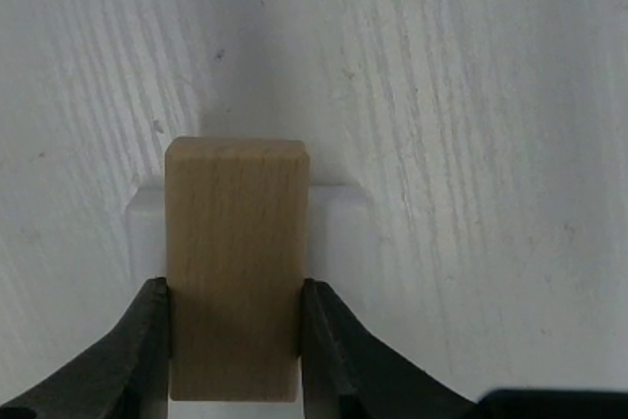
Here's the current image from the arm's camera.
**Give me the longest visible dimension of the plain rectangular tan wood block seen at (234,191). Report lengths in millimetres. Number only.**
56

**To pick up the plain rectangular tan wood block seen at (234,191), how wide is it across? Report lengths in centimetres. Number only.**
2.8

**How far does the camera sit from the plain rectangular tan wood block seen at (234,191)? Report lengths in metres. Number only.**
0.129

